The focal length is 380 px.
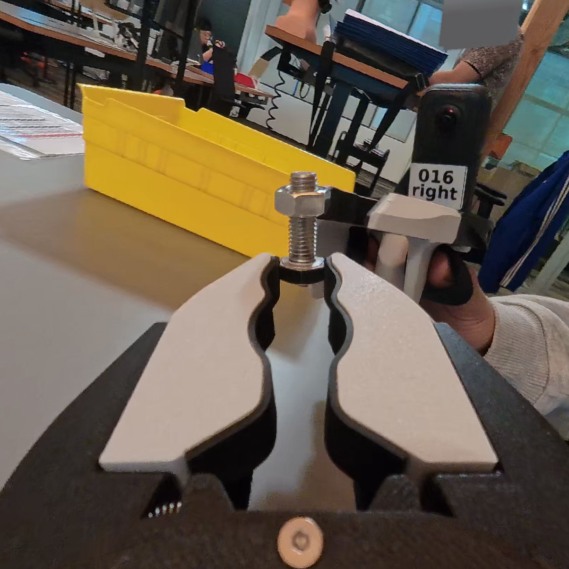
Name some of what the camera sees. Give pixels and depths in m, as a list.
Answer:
- steel bolt (301, 237): 0.129 m
- yellow bin (172, 168): 0.392 m
- hex nut (303, 200): 0.120 m

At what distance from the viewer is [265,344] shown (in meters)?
0.11

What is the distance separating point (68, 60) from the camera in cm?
215.7

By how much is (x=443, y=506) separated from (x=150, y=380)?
59mm

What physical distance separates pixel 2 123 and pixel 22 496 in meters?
0.63

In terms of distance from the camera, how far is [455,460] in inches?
2.44

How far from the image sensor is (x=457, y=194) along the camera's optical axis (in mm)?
259

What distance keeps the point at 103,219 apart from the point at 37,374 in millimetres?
216

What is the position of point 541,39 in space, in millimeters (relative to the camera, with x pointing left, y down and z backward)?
(-1557, -1472, -2192)

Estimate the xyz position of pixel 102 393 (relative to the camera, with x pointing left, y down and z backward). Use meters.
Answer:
(0.036, 0.022, -0.078)

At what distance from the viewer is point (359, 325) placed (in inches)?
3.62

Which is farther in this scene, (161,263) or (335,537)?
(161,263)

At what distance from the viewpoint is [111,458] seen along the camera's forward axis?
2.61 inches

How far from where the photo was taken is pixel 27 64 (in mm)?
4187

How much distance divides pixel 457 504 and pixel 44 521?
61 millimetres

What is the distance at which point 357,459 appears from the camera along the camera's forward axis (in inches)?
2.78
